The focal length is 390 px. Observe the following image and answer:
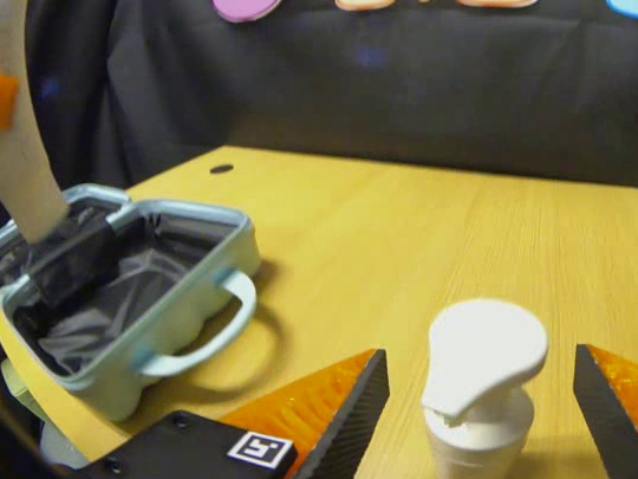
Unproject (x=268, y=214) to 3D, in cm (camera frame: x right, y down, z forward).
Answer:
(-8.0, -4.1, 59.0)

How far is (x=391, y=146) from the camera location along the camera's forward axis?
27.94 inches

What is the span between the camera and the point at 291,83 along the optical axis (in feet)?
2.404

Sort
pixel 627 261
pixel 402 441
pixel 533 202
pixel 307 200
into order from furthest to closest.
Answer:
pixel 307 200, pixel 533 202, pixel 627 261, pixel 402 441

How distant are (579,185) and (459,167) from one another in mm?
234

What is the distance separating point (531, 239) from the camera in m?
0.435

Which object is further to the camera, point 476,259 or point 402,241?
point 402,241

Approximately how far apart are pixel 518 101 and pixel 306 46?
0.433 m

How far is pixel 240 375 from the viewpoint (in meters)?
0.328

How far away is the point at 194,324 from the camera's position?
14.67 inches

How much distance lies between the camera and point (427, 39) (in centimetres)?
56.4

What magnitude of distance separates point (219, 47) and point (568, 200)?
828mm

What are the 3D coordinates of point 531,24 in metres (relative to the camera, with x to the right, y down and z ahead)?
(0.320, -0.412, 0.462)

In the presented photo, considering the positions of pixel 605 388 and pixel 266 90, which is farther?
pixel 266 90

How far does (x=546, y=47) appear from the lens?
1.539 ft

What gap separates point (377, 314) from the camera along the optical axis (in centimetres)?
37.0

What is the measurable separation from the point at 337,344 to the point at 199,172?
603mm
